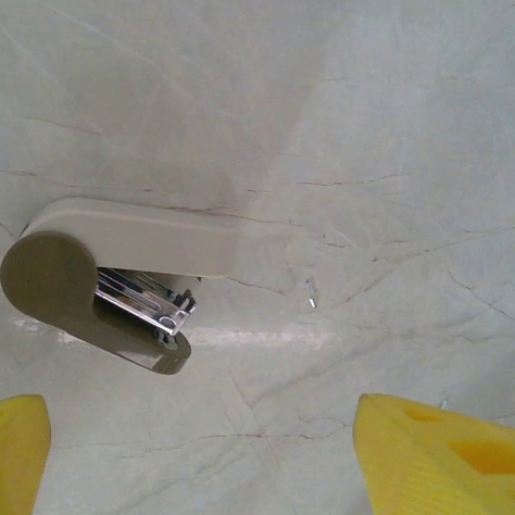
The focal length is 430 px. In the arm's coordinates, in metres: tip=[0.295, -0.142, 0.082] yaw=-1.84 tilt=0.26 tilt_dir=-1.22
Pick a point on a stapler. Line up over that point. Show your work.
Stapler: at (117, 274)
Where the gripper would land: (170, 325)
Error right in the image: about -0.015 m
Error up in the image: about 0.018 m
Image right, in the arm's axes = (cos(yaw), sin(yaw)) = (cos(-1.84), sin(-1.84)) = (-0.266, -0.964)
Image up, in the arm's axes = (-sin(yaw), cos(yaw)) = (0.964, -0.266)
Move = error right * image right + error up * image up = -0.015 * (-0.266, -0.964) + 0.018 * (0.964, -0.266) = (0.021, 0.010) m
New position = tip + move = (0.295, -0.142) + (0.021, 0.010) = (0.316, -0.132) m
Length of the move = sqrt(0.021^2 + 0.010^2) = 0.023 m
Already lined up (within 0.02 m)? 0.023 >= 0.02, so no
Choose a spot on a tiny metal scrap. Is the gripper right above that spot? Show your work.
Tiny metal scrap: at (311, 292)
Where the gripper would land: (170, 325)
Error right in the image: about 0.058 m
Error up in the image: about -0.002 m
Image right, in the arm's axes = (cos(yaw), sin(yaw)) = (cos(-1.84), sin(-1.84)) = (-0.266, -0.964)
Image up, in the arm's axes = (-sin(yaw), cos(yaw)) = (0.964, -0.266)
Move = error right * image right + error up * image up = 0.058 * (-0.266, -0.964) + (-0.002) * (0.964, -0.266) = (-0.017, -0.055) m
New position = tip + move = (0.295, -0.142) + (-0.017, -0.055) = (0.278, -0.197) m
Length of the move = sqrt((-0.017)^2 + (-0.055)^2) = 0.058 m
Lined up (within 0.02 m)? 0.058 >= 0.02, so no
